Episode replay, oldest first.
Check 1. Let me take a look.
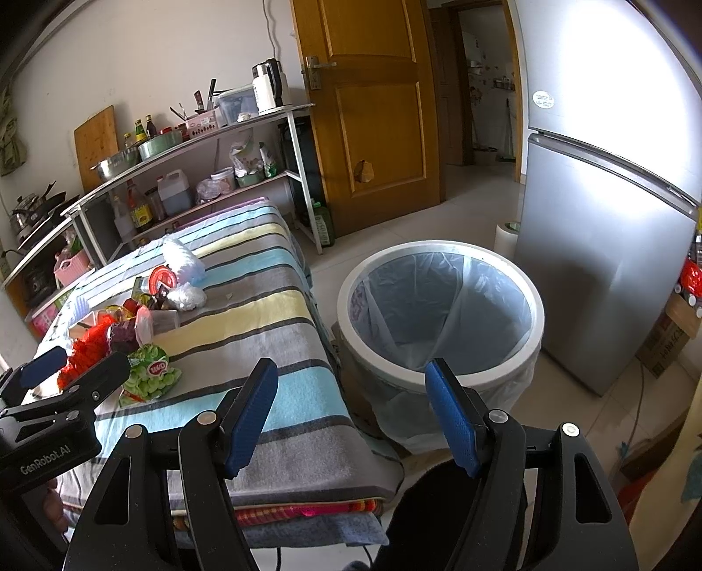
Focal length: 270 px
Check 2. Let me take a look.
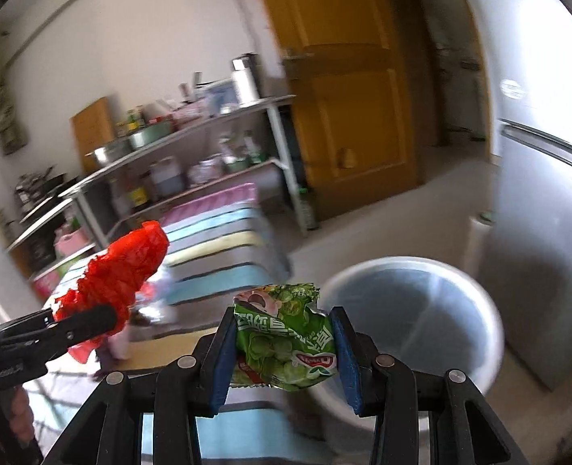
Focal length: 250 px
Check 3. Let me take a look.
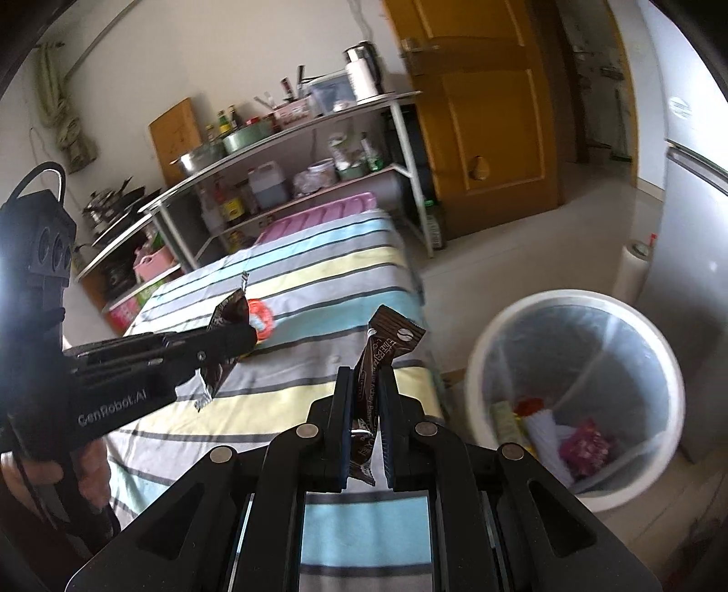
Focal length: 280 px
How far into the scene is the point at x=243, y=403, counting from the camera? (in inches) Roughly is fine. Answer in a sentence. It's roughly 9 inches from the lens.
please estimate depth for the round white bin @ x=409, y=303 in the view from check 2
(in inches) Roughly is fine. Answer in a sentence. Its depth is about 13 inches.
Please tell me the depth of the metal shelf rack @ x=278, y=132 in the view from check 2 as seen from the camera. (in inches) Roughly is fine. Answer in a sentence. The depth is 42 inches.
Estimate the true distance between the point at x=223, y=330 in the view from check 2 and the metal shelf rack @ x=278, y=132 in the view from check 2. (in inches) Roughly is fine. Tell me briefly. ~43 inches
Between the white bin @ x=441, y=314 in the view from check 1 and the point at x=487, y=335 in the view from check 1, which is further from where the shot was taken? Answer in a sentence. The farther one is the white bin @ x=441, y=314 in the view from check 1.
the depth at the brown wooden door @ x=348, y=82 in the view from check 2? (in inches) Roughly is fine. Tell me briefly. 44 inches.
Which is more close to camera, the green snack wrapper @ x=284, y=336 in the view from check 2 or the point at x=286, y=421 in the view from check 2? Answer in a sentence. The closer one is the green snack wrapper @ x=284, y=336 in the view from check 2.
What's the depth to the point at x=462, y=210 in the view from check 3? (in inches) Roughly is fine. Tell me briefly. 48 inches from the camera.
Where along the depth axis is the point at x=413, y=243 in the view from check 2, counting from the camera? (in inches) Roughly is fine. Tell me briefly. About 43 inches from the camera.
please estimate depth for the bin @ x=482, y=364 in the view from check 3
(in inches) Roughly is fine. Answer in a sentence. The bin @ x=482, y=364 in the view from check 3 sits about 10 inches away.
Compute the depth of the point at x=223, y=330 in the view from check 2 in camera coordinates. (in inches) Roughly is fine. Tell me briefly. Around 4 inches.
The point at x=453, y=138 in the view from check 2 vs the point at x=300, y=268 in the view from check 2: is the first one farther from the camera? Yes
